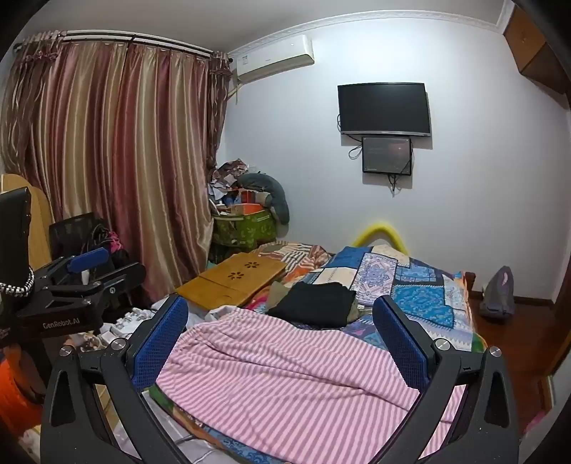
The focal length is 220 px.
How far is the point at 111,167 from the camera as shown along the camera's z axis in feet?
4.33

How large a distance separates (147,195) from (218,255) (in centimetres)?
100.5

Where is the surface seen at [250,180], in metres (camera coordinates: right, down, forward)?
(-0.270, -0.542, 2.071)

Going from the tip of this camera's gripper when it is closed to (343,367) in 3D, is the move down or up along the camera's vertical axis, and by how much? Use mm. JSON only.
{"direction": "down", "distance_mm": 244}

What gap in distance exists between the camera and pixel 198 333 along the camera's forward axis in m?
0.53

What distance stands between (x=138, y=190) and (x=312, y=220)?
5.059ft

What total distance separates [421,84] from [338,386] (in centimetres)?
190.1

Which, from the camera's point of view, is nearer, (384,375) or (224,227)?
(384,375)

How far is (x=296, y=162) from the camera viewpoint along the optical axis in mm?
1964

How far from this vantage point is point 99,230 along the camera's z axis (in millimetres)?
1072

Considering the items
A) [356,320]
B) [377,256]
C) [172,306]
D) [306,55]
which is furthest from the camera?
[306,55]

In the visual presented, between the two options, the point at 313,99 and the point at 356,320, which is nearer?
the point at 356,320

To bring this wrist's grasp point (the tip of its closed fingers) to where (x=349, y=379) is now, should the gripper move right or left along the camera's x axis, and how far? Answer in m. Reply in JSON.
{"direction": "right", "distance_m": 0.139}

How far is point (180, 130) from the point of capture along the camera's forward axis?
1743 millimetres

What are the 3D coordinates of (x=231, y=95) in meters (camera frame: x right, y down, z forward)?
(-0.543, -1.629, 2.140)

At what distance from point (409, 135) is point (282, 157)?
1.18m

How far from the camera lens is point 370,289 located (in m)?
0.83

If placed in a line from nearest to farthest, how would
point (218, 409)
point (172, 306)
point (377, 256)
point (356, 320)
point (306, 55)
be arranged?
point (172, 306) → point (218, 409) → point (356, 320) → point (377, 256) → point (306, 55)

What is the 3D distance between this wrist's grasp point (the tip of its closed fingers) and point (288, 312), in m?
0.58

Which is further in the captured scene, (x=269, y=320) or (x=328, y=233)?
(x=328, y=233)

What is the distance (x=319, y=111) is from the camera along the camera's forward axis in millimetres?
1703

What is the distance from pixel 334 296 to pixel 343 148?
1399mm

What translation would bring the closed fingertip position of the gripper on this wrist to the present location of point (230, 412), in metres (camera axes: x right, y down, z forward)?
(-0.090, 0.284, 0.172)

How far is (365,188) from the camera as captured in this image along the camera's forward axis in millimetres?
1694

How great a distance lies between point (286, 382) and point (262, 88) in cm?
241.5

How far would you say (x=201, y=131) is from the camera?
1.96 metres

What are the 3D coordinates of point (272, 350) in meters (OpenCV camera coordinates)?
(-0.016, 0.273, 0.482)
